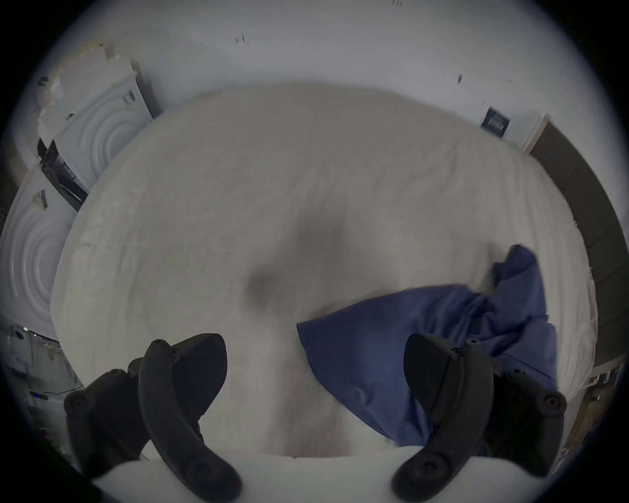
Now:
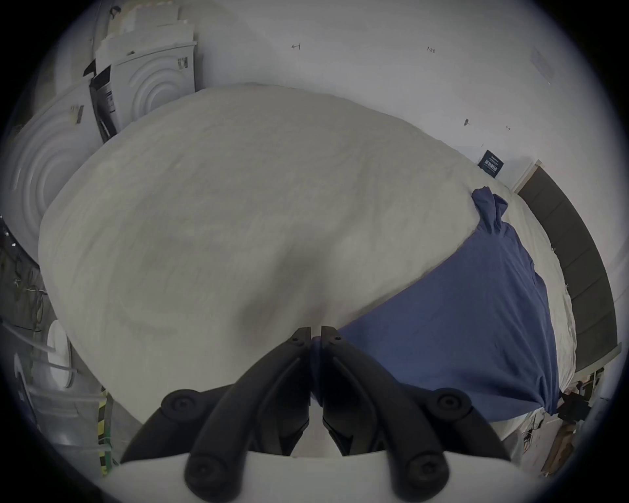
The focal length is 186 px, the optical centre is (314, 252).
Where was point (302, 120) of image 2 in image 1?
[244, 140]
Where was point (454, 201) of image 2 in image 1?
[461, 218]
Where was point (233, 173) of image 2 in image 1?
[165, 277]
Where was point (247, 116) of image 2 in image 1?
[183, 157]
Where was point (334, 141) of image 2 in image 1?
[281, 169]
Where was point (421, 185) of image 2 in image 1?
[412, 209]
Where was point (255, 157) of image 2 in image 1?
[183, 242]
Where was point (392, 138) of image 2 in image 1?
[370, 124]
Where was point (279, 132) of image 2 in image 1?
[211, 178]
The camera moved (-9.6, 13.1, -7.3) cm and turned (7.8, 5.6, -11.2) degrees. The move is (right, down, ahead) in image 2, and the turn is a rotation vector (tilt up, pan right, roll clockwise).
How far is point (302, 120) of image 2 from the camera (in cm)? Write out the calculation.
Match in image 1: (244, 140)
Lens distortion: too large to triangulate
Estimated depth ≈ 39.1 cm
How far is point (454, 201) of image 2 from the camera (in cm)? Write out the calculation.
Match in image 1: (461, 218)
Lens distortion: too large to triangulate
Estimated depth ≈ 31.6 cm
